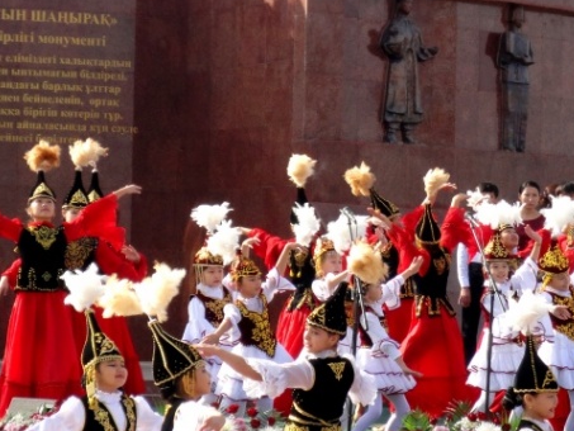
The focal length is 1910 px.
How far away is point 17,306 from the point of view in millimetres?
13710

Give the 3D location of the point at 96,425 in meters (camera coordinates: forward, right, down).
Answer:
(9.36, -0.93, 1.02)

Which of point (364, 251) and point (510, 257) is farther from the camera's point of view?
point (510, 257)

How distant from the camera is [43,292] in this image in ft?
45.0

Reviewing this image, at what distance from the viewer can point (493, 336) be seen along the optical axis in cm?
1373

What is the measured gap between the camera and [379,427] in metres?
13.1

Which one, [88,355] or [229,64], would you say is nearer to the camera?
[88,355]

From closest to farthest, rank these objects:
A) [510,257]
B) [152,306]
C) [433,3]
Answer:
[152,306] → [510,257] → [433,3]

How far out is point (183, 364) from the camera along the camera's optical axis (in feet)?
30.5

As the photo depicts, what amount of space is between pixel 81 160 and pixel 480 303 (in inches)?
164

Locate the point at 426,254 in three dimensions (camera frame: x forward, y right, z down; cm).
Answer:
(1498, 109, 30)

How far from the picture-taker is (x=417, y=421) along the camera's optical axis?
1205cm

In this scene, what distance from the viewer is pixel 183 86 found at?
64.4 ft

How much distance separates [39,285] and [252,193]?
17.5ft

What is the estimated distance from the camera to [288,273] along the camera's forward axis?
1507 centimetres

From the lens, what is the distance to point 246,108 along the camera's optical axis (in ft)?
62.2

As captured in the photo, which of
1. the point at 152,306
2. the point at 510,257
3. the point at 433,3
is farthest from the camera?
the point at 433,3

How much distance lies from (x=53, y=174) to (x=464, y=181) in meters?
4.05

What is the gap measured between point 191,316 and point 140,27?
5870mm

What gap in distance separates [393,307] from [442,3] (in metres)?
4.84

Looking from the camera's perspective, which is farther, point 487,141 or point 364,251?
point 487,141

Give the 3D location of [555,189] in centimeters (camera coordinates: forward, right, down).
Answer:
(1781, 249, -24)

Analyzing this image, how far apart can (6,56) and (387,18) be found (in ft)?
12.5
